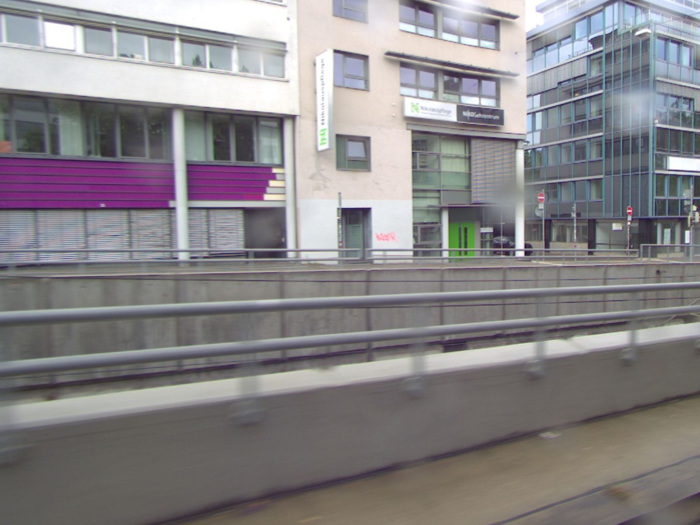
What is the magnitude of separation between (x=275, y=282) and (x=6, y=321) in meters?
4.45

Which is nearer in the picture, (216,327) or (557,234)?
(216,327)

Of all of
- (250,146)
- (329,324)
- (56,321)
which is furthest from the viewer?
(250,146)

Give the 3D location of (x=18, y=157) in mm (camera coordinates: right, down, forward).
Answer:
(-11494, -3546, 19677)

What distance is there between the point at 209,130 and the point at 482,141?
46.6 feet

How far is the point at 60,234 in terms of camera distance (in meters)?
20.5

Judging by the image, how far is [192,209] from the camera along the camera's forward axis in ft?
73.1

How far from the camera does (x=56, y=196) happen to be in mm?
20231

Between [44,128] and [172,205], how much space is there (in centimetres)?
492

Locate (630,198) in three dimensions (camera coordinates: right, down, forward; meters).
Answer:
(19.13, -4.18, 33.46)

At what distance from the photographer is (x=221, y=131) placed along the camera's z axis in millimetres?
27531

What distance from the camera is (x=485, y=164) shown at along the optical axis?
28.0m

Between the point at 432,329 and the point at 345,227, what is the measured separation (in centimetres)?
1277

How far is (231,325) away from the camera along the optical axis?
1072cm

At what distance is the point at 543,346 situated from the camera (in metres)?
14.4

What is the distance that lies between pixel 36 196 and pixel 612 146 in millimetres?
34993

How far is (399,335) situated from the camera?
1234cm

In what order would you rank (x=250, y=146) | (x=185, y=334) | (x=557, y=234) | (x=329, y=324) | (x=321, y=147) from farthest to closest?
(x=557, y=234), (x=250, y=146), (x=321, y=147), (x=329, y=324), (x=185, y=334)

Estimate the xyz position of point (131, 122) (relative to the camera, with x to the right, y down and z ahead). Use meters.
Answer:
(-10.05, -6.28, 25.47)

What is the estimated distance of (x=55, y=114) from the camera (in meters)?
24.0

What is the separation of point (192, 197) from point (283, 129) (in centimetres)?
474

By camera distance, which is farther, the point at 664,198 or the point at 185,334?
the point at 664,198

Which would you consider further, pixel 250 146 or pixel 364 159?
pixel 250 146
